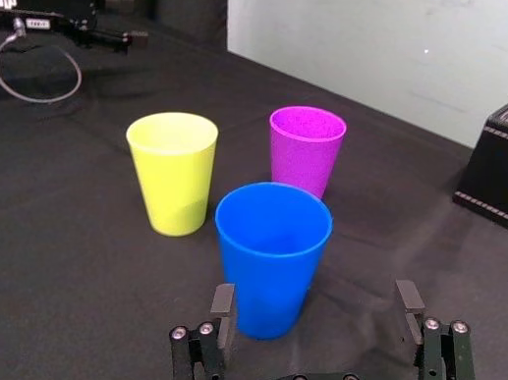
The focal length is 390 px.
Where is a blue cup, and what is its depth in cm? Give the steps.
Position in the image: (274, 228)
Endpoints: (267, 183), (292, 325)
Size in pixels = sqrt((292 - 267)**2 + (325 - 183)**2) = 144 px
True size ~ 9.0 cm
Distance = focal length * true size / size in pixels = 390 * 9.0 / 144 = 24.4 cm
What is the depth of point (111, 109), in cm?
48.1
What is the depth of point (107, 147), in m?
0.41
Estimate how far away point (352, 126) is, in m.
0.52
